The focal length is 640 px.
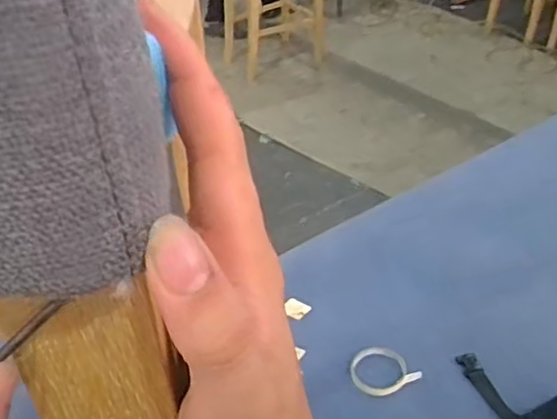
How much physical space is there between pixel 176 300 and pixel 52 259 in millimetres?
31

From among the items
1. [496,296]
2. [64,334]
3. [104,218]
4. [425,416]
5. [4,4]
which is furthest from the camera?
[496,296]

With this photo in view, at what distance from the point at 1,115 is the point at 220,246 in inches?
3.66

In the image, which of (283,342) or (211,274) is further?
(283,342)

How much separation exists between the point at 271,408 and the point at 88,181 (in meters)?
0.09

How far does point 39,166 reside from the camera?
0.448ft

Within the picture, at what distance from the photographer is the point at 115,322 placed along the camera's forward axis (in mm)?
184

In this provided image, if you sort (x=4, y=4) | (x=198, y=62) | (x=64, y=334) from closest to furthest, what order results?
(x=4, y=4) < (x=64, y=334) < (x=198, y=62)

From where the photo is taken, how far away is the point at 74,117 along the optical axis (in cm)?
13.5

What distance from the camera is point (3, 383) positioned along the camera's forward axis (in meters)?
0.18

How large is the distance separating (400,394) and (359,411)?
0.07 meters

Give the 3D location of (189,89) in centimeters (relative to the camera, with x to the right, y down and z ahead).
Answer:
(-2.8, -3.7, 20.7)

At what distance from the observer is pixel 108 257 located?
0.518 feet

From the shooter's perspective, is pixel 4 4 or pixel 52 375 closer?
pixel 4 4

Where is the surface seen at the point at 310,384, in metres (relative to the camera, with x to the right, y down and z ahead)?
(0.049, 0.270, 0.962)

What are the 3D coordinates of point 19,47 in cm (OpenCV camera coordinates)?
(-4.8, -3.0, 12.3)

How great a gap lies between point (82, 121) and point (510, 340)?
1.11m

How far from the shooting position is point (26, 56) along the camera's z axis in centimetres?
12.4

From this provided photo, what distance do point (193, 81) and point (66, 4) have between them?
84 mm

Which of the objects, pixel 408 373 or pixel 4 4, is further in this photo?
pixel 408 373

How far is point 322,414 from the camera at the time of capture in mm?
921

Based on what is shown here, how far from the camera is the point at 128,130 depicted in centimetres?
14.9

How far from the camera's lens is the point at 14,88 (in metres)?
0.13
